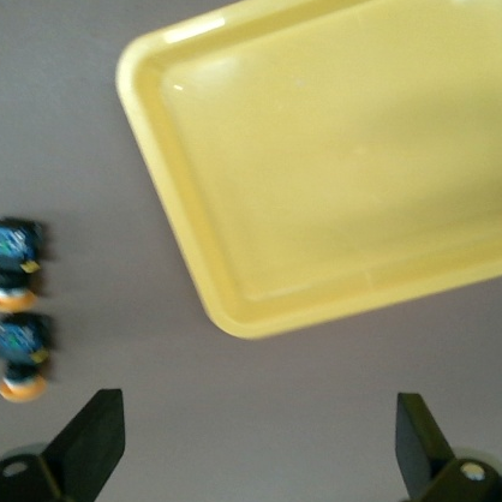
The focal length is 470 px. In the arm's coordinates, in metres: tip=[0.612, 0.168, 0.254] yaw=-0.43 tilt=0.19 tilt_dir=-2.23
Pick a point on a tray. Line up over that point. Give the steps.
Tray: at (359, 133)
Where the gripper would land: (292, 212)
Error right in the picture ~ 0.058 m
Error up in the picture ~ 0.067 m
Picture right, in the arm's axes = (cos(yaw), sin(yaw)) = (cos(-0.43), sin(-0.43)) = (0.909, -0.417)
Picture up, in the arm's axes = (-sin(yaw), cos(yaw)) = (0.417, 0.909)
Move = error right * picture right + error up * picture up = 0.058 * (0.909, -0.417) + 0.067 * (0.417, 0.909) = (0.081, 0.037) m
New position = tip + move = (0.612, 0.168) + (0.081, 0.037) = (0.693, 0.205) m
Distance to move = sqrt(0.081**2 + 0.037**2) = 0.089 m
Lined up to begin with (within 0.02 m)? 0.089 >= 0.02, so no
